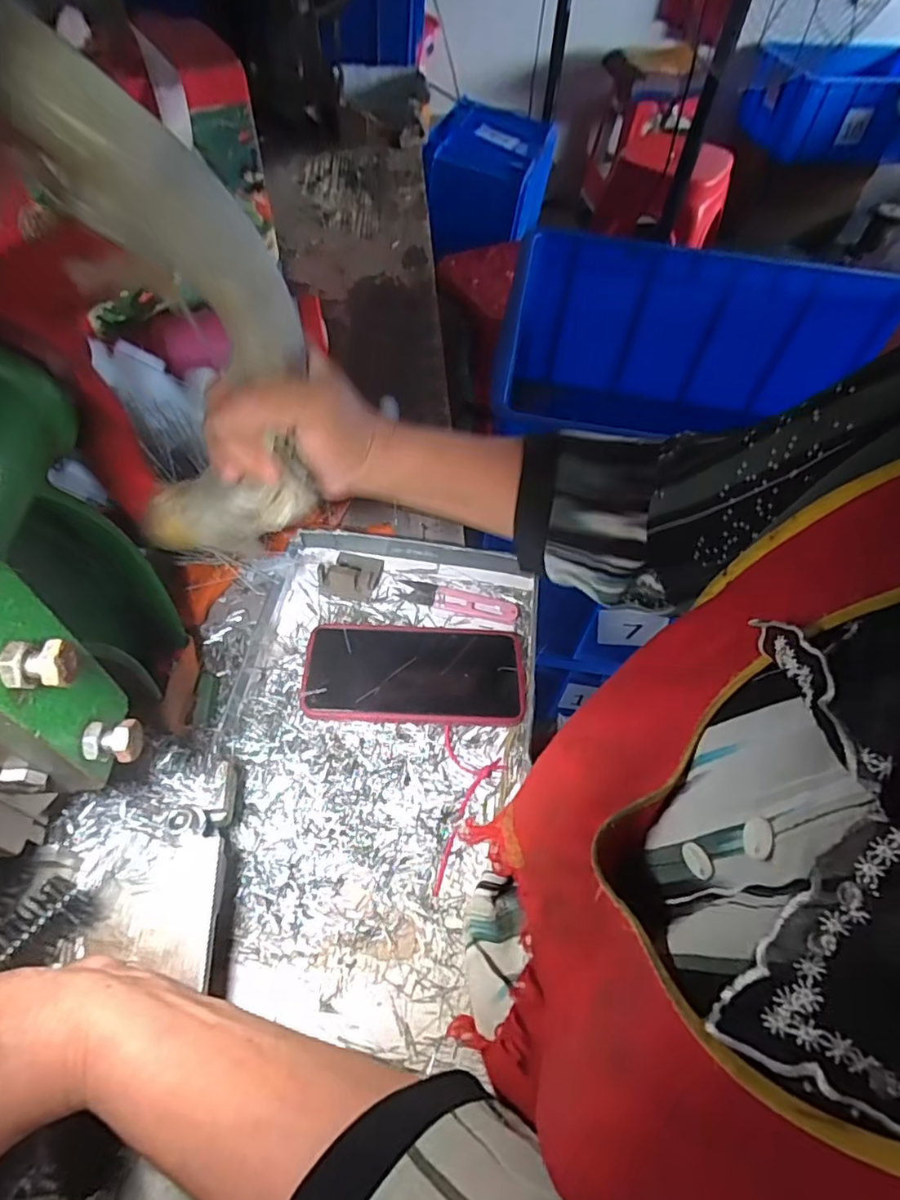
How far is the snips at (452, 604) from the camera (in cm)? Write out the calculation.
Opposite edges: (400, 591), (520, 614)
True span ≈ 10.2 cm
Span in pixels = √((520 − 400)² + (614 − 591)²) = 122 px
Focal length ≈ 590 px
Distance from the camera = focal length × true span / span in pixels = 590 × 10.2 / 122 = 49.3 cm
